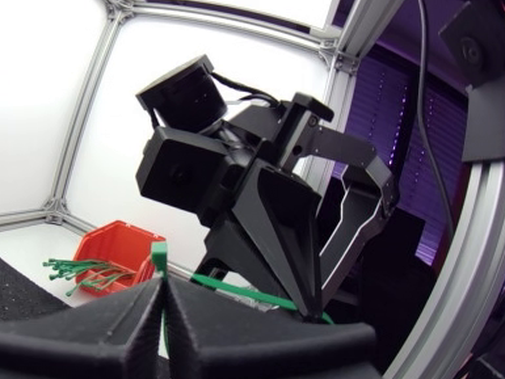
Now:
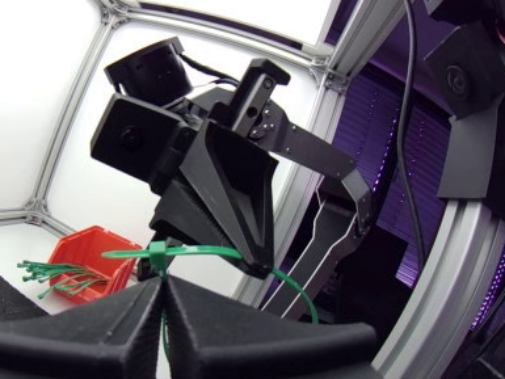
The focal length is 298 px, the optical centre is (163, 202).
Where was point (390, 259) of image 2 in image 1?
[409, 238]
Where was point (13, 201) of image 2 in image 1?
[32, 202]
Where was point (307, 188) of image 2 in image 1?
[326, 168]
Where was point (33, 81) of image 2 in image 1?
[44, 82]
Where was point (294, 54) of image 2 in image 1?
[302, 38]
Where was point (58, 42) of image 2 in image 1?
[66, 41]
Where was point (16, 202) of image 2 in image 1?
[35, 203]
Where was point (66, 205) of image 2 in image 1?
[85, 202]
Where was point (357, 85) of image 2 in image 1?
[365, 67]
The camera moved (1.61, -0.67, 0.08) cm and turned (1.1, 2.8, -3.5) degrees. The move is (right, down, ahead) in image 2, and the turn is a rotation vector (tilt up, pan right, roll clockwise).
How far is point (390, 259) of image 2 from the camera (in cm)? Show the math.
Same point in image 1: (409, 238)
Lens distortion: too large to triangulate
Estimated depth ~ 140.0 cm
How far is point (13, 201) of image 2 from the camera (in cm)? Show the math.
Same point in image 1: (32, 202)
Lens distortion: too large to triangulate
Estimated depth ~ 87.6 cm
